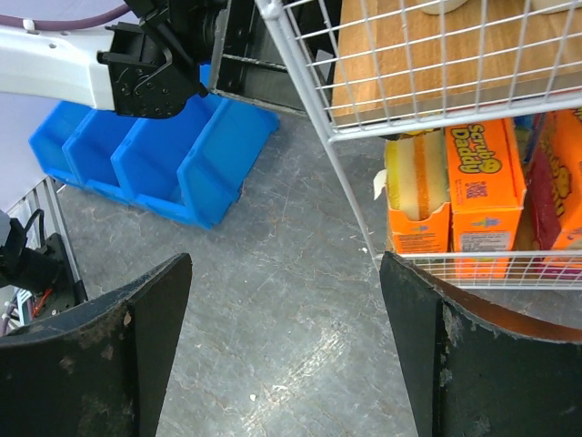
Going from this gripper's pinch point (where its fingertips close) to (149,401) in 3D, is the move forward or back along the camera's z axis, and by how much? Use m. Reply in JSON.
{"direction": "back", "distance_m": 0.044}

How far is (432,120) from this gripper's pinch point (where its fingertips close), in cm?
9.5

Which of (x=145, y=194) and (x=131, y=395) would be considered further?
(x=145, y=194)

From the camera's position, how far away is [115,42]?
303 millimetres

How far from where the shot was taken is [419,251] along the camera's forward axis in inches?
12.95

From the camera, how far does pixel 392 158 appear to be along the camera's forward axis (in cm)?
30.1

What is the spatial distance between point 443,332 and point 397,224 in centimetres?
21.2

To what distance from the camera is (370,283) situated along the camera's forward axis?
39.1 cm

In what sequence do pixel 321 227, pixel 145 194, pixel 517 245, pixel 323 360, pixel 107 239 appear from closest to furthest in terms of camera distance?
pixel 517 245, pixel 323 360, pixel 321 227, pixel 145 194, pixel 107 239

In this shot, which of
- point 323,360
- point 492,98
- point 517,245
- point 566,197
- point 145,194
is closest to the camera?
point 492,98

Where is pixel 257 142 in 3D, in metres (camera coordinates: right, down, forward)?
(-0.049, -0.119, 0.554)

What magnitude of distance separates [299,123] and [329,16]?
30.6 cm

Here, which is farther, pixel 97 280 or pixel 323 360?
pixel 97 280

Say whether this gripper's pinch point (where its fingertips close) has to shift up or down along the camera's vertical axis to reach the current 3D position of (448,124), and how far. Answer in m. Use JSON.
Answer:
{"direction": "up", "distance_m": 0.062}

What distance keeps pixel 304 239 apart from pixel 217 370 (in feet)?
0.61

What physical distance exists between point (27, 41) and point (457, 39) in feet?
1.04

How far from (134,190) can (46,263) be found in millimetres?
205

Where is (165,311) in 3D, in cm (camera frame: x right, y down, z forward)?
(-4.2, 3.1, 11.8)

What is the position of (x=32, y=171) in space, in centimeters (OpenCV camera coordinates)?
(-57.5, -10.6, 78.7)

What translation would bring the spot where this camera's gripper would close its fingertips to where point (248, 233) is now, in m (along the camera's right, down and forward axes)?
(-0.054, 0.002, 0.344)

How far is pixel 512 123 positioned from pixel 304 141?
1.055 ft

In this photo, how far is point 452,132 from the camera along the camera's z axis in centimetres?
27.2

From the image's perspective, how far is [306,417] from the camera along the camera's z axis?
13.79 inches

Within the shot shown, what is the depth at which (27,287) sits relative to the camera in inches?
22.14

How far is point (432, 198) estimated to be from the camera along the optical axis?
268 millimetres

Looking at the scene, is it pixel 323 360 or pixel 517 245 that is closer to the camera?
pixel 517 245

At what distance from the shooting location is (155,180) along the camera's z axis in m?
0.56
